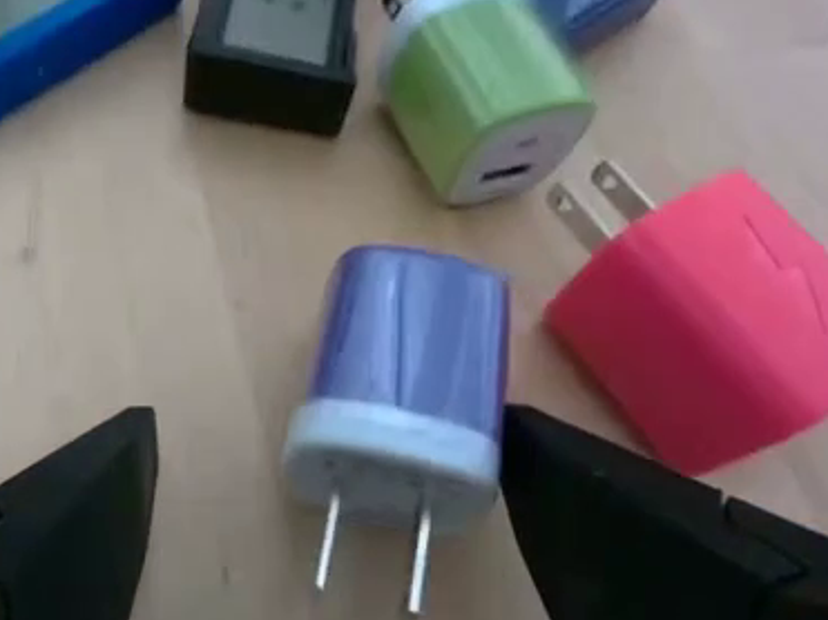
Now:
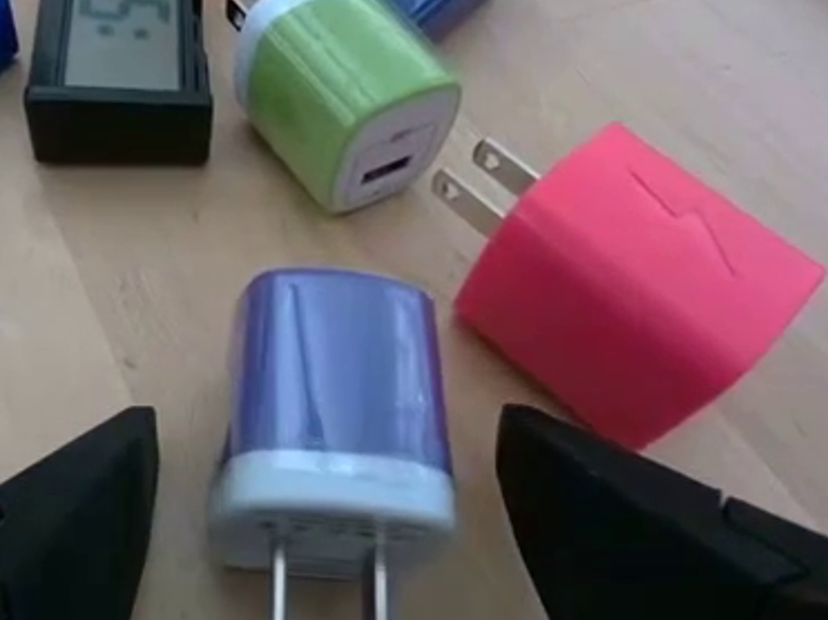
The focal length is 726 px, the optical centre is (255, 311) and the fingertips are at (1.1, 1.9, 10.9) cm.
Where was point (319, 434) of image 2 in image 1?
[384, 392]
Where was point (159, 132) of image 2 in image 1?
[300, 101]
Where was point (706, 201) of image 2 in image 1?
[813, 258]
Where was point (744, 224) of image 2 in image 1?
out of view
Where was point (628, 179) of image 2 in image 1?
[740, 224]
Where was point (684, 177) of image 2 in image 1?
[797, 231]
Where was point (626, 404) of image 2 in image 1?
[690, 432]
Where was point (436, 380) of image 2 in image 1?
[502, 362]
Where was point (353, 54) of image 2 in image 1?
[498, 61]
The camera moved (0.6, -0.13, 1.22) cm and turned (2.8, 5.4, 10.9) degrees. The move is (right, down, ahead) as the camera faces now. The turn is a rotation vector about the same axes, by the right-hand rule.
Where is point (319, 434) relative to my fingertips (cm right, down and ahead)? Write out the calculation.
Match in image 1: (384, 392)
Lens distortion: small
With the camera's turn undone = (384, 392) rotated by (-2.8, -5.4, -10.9) degrees = (331, 407)
Parallax in y = 407 − 434 = -27 px
Pixels from centre = 407 − 311 = 96 px
Depth = (focal length × move down − pixels from centre × move ahead) ÷ parallax = (726 × (-0.13) − 96 × 1.22) ÷ (-27) = (-94.38 − 117.12) ÷ (-27) = -211.5 ÷ (-27) = 7.8 cm
Right of the camera = (x − centre x) × depth ÷ focal length = (319 − 255) × 7.8 ÷ 726 = 0.7 cm
Down from the camera = (y − centre y) × depth ÷ focal length = (434 − 311) × 7.8 ÷ 726 = 1.3 cm
From the fingertips = (right, down, depth) − fingertips = (0.7, 1.3, 7.8) − (1.1, 1.9, 10.9) = (-0.4, -0.6, -3.1) cm
Is that point where the fingertips would close? maybe
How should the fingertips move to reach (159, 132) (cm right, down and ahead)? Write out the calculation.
Match in image 1: (300, 101)
Lens distortion: small
With the camera's turn undone = (300, 101) rotated by (-2.8, -5.4, -10.9) degrees = (195, 140)
Parallax in x = 195 − 159 = 36 px
Pixels from centre = 195 − 255 = -60 px
Depth = (focal length × move right − pixels from centre × move ahead) ÷ parallax = (726 × 0.6 − (-60) × 1.22) ÷ 36 = (435.6 − (-73.2)) ÷ 36 = 508.8 ÷ 36 = 14.1 cm
Right of the camera = (x − centre x) × depth ÷ focal length = (159 − 255) × 14.1 ÷ 726 = -1.9 cm
Down from the camera = (y − centre y) × depth ÷ focal length = (132 − 311) × 14.1 ÷ 726 = -3.5 cm
From the fingertips = (right, down, depth) − fingertips = (-1.9, -3.5, 14.1) − (1.1, 1.9, 10.9) = (-3.0, -5.4, 3.2) cm
Is that point where the fingertips would close? no
